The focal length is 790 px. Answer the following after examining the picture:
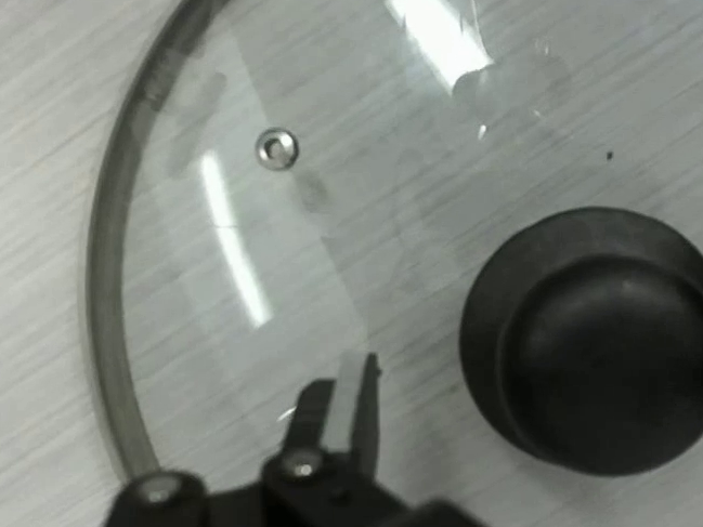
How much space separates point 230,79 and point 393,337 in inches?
3.16

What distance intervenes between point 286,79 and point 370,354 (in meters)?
0.091

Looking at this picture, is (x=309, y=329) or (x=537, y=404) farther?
(x=309, y=329)

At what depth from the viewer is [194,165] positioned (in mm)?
218

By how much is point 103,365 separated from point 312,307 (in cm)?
6.0

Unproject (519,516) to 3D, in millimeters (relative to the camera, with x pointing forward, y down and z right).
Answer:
(222, 73, 48)

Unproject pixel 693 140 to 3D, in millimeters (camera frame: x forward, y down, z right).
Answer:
(199, -32, 89)

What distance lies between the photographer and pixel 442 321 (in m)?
0.215

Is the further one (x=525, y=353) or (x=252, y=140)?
(x=252, y=140)

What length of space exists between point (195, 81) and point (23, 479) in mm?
125

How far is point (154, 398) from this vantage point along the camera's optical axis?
230mm

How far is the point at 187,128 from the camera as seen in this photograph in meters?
0.217

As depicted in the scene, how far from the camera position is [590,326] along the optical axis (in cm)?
14.7

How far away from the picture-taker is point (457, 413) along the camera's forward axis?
21.9 centimetres

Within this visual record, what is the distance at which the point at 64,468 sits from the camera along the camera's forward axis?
9.34 inches

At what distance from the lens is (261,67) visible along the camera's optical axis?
212mm

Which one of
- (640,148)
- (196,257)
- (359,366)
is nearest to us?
(359,366)

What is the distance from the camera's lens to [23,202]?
22.6cm

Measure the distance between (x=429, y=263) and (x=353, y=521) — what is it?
4.61 inches

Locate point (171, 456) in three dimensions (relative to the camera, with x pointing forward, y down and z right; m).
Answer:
(0.232, 0.055, -0.051)

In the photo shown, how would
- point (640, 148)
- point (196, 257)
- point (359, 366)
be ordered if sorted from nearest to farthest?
1. point (359, 366)
2. point (640, 148)
3. point (196, 257)

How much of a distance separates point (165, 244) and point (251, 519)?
122 millimetres
